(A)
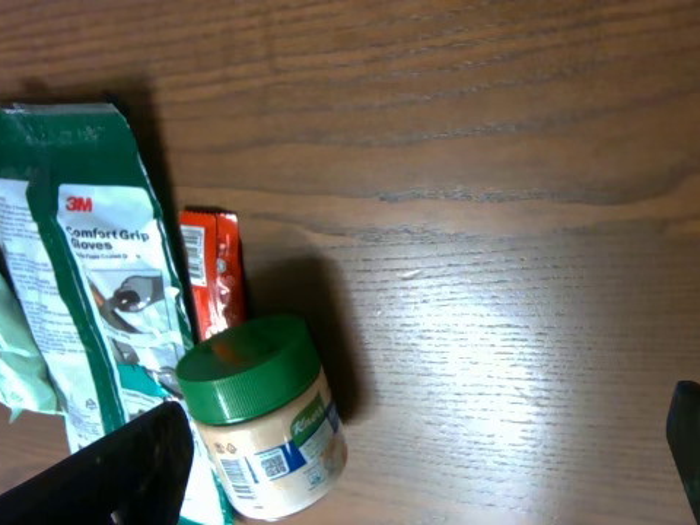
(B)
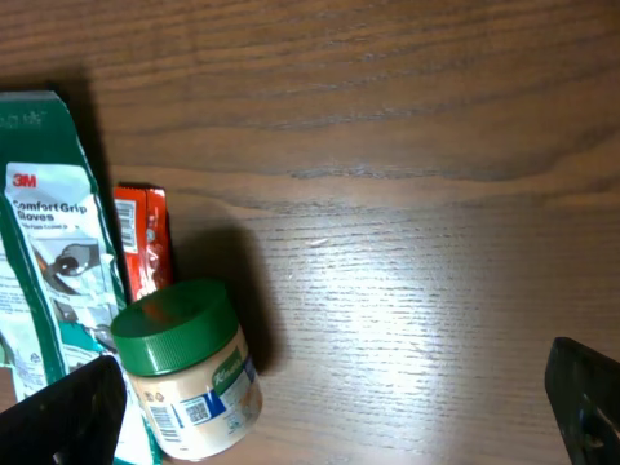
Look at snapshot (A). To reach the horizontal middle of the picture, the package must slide right.
